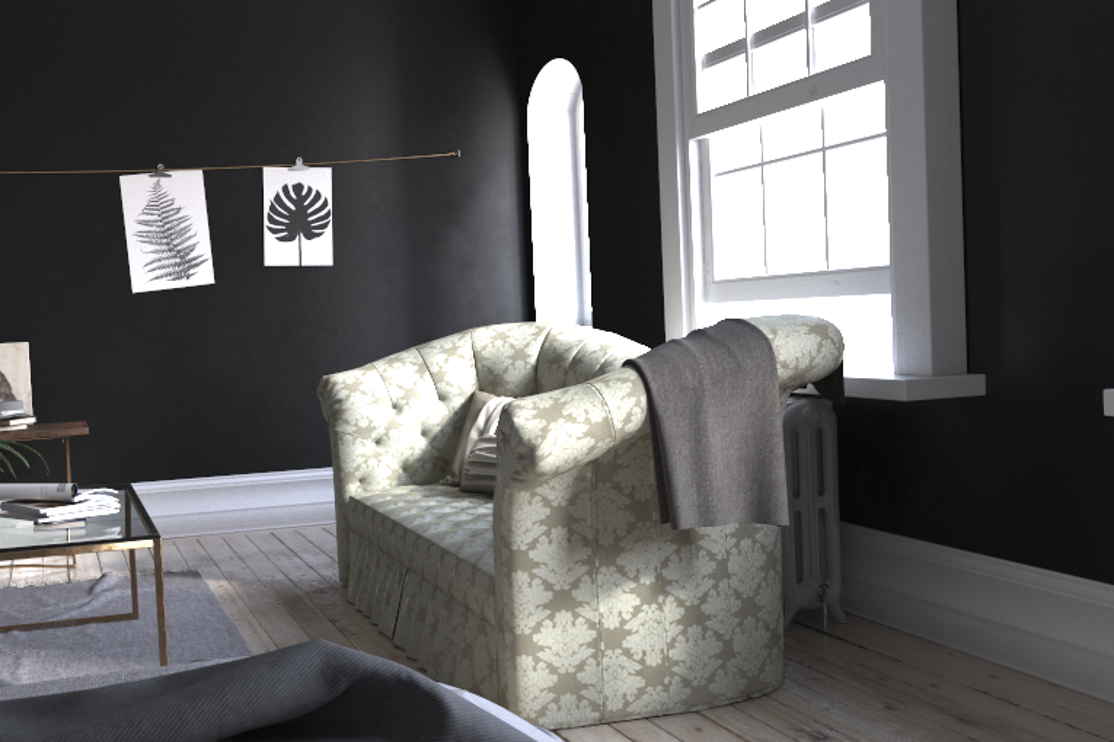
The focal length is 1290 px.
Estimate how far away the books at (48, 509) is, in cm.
418.2
